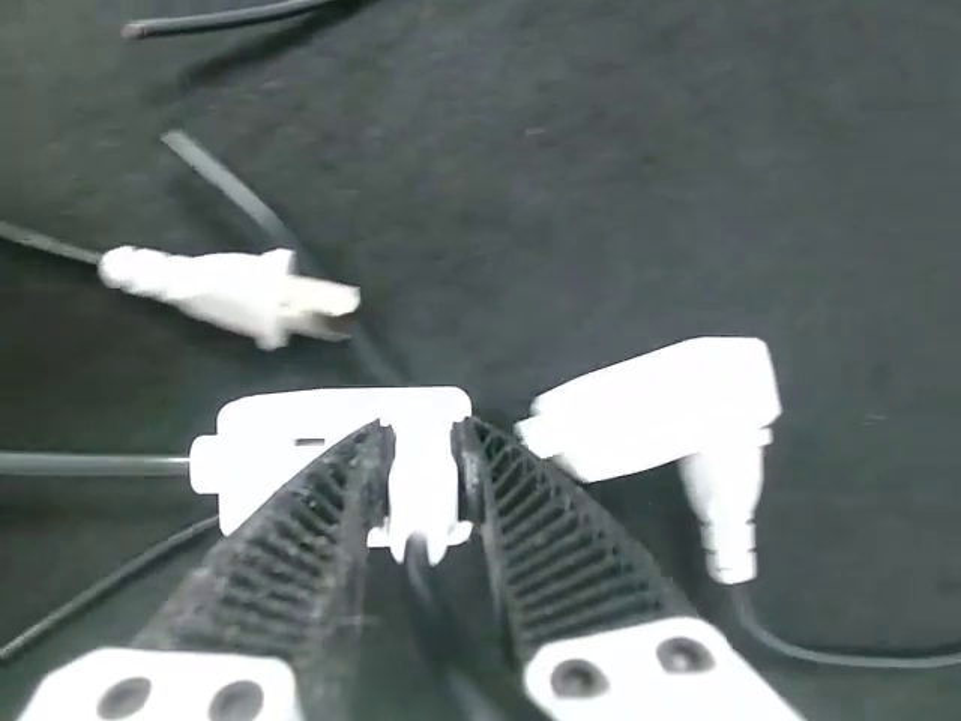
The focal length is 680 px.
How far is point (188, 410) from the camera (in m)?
0.161
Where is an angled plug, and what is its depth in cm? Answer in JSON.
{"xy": [661, 407], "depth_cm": 15.8}
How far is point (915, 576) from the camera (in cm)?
19.9
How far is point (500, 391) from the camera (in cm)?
17.6
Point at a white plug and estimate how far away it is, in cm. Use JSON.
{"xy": [424, 488], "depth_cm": 12.2}
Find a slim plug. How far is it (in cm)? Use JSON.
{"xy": [225, 284], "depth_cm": 14.8}
